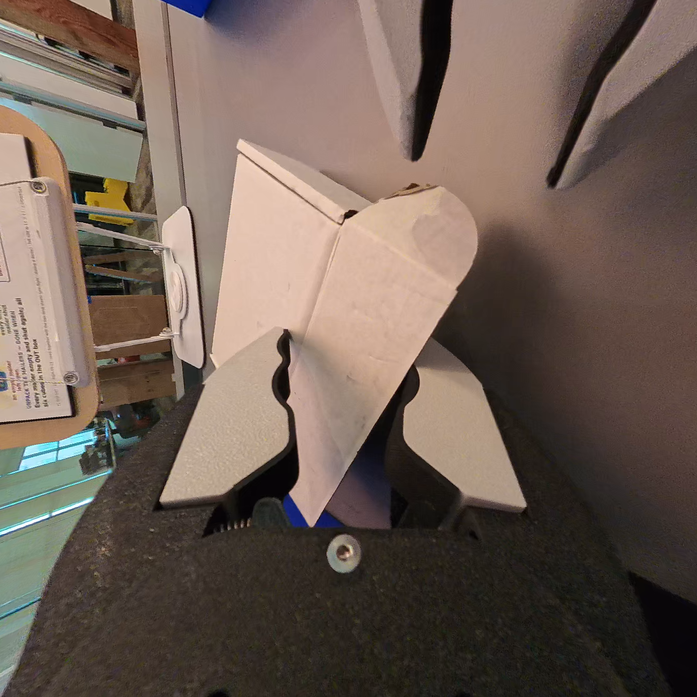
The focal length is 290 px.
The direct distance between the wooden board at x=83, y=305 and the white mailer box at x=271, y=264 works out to 30.7 cm.
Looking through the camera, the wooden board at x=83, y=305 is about 32.2 cm away.
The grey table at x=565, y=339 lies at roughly 10.8 cm from the camera.
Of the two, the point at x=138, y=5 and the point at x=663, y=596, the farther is the point at x=138, y=5.
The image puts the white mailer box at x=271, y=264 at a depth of 14.9 cm.
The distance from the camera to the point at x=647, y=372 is 9.4 cm.
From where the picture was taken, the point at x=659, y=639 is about 8.9 cm away.
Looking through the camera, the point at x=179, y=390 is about 56.5 cm away.
